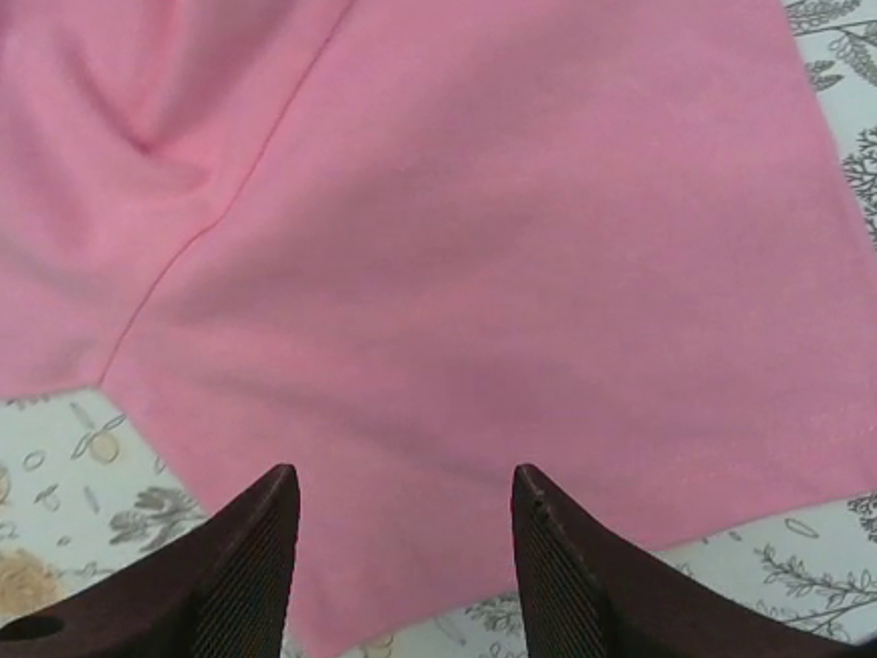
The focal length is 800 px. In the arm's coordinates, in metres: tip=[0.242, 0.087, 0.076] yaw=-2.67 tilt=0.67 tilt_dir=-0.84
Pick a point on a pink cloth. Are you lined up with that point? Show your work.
Pink cloth: at (402, 192)
Spot straight below the gripper: (455, 399)
Gap right in the picture ≈ -0.014 m
Gap up in the picture ≈ 0.053 m
Picture right, in the arm's axes = (cos(yaw), sin(yaw)) = (cos(-2.67), sin(-2.67)) = (-0.891, -0.454)
Picture up, in the arm's axes = (-sin(yaw), cos(yaw)) = (0.454, -0.891)
Move = gap right × picture right + gap up × picture up = -0.014 × (-0.891, -0.454) + 0.053 × (0.454, -0.891) = (0.037, -0.041) m
New position = tip + move = (0.242, 0.087) + (0.037, -0.041) = (0.279, 0.046) m
Length of the move = √(0.037² + (-0.041)²) = 0.055 m
Lined up (within 0.02 m)? 0.055 ≥ 0.02, so no
